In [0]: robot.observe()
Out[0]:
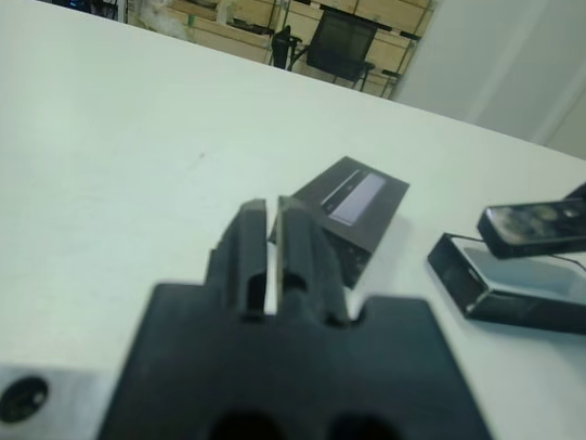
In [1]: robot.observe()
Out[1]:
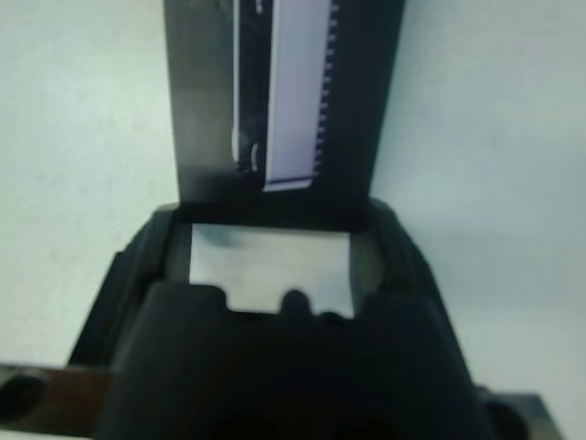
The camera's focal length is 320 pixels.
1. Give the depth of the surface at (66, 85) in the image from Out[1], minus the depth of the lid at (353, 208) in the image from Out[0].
-7.3 cm
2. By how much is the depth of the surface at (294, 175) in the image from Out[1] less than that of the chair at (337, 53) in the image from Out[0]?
208.9 cm
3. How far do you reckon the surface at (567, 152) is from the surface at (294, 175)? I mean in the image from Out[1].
11.5 cm
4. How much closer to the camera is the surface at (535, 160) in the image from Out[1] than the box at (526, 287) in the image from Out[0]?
4.7 cm
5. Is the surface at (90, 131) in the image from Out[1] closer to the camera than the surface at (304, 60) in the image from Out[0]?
Yes
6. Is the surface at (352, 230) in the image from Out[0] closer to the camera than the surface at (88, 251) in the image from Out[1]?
No
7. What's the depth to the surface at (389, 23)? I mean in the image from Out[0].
228.9 cm
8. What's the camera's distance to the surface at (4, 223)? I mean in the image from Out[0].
14.0 cm
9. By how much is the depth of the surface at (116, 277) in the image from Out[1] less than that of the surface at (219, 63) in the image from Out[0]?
43.3 cm
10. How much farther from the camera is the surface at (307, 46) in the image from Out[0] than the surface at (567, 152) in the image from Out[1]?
210.3 cm
